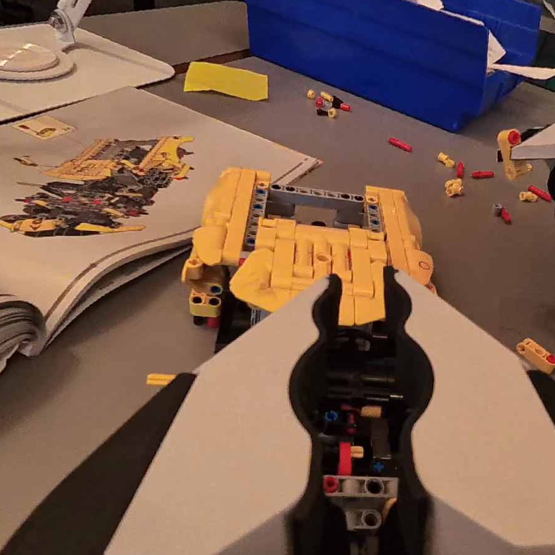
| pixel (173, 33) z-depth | 0.646 metres |
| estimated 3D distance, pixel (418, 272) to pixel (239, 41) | 0.512 metres |
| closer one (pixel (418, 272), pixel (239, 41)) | Pixel (418, 272) |
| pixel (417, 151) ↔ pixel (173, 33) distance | 0.346 metres |
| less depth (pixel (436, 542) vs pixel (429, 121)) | Pixel (436, 542) |
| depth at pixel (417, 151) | 0.462 metres |
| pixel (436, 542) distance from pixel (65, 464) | 0.177 metres |
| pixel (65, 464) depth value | 0.206 metres |
